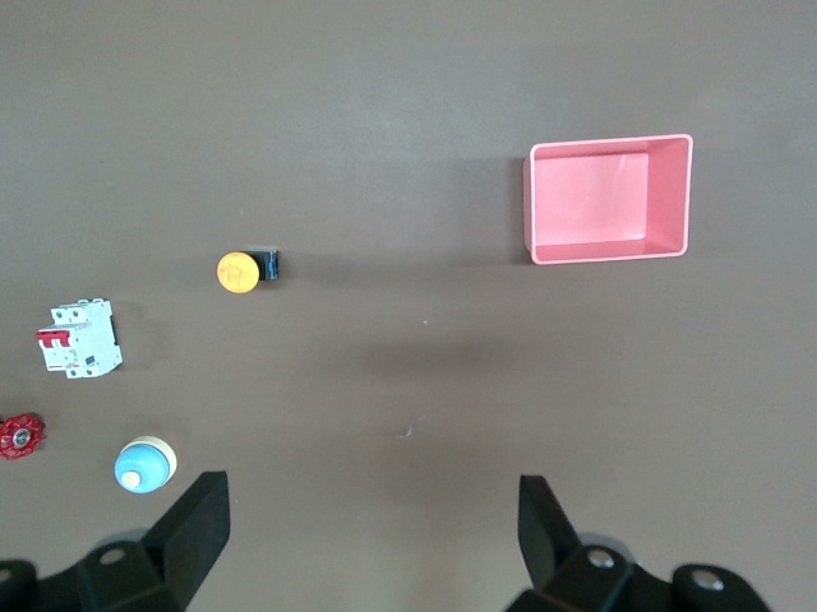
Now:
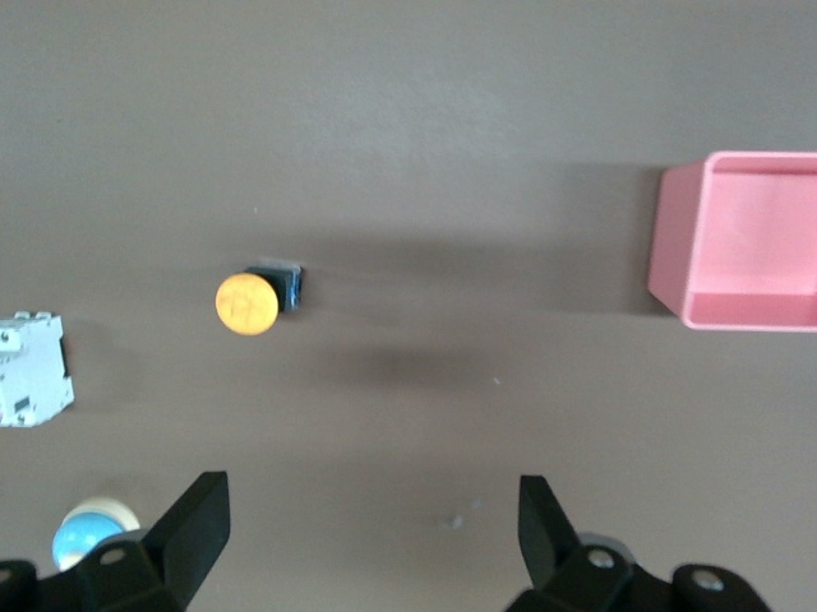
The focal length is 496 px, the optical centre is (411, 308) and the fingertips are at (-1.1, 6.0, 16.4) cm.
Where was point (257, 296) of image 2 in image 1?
[244, 266]
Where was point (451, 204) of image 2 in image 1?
[377, 197]
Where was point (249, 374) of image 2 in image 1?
[246, 330]
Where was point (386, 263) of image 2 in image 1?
[335, 242]
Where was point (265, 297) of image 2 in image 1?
[250, 266]
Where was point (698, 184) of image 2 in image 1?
[529, 168]
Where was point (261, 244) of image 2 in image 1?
[246, 235]
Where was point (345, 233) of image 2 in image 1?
[305, 223]
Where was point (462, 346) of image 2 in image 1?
[396, 298]
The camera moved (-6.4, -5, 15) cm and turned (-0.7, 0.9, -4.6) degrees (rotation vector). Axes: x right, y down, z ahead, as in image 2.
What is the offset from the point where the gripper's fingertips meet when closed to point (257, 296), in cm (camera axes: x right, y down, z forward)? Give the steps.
In image 1: (244, 266)
Lens distortion: small
Corrected for the turn = (244, 266) rotated by (0.7, -0.9, 4.6) degrees = (239, 246)
Disparity in y = 246 − 296 = -50 px
Pixels from centre = 246 − 308 = -62 px
Depth = (focal length × move down − pixels from centre × move ahead) / disparity = (496 × (-5) − (-62) × 15) / (-50) = (-2480 − (-930)) / (-50) = -1550 / (-50) = 31.0 cm
Right of the camera = (x − centre x) × depth / focal length = (257 − 411) × 31.0 / 496 = -9.6 cm
Down from the camera = (y − centre y) × depth / focal length = (296 − 308) × 31.0 / 496 = -0.8 cm
From the fingertips = (right, down, depth) − fingertips = (-9.6, -0.8, 31.0) − (-1.1, 6.0, 16.4) = (-8.5, -6.8, 14.6) cm
Between the fingers? no
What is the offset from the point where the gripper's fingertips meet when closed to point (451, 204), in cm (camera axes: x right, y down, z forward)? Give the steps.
In image 1: (377, 197)
Lens distortion: small
Corrected for the turn = (377, 197) rotated by (0.7, -0.9, 4.6) degrees = (378, 188)
Disparity in x = 378 − 451 = -73 px
Pixels from centre = 378 − 411 = -33 px
Depth = (focal length × move right − pixels from centre × move ahead) / disparity = (496 × (-6.4) − (-33) × 15) / (-73) = (-3174.4 − (-495)) / (-73) = -2679.4 / (-73) = 36.7 cm
Right of the camera = (x − centre x) × depth / focal length = (451 − 411) × 36.7 / 496 = 3.0 cm
Down from the camera = (y − centre y) × depth / focal length = (204 − 308) × 36.7 / 496 = -7.7 cm
From the fingertips = (right, down, depth) − fingertips = (3.0, -7.7, 36.7) − (-1.1, 6.0, 16.4) = (4.1, -13.7, 20.3) cm
Between the fingers? no
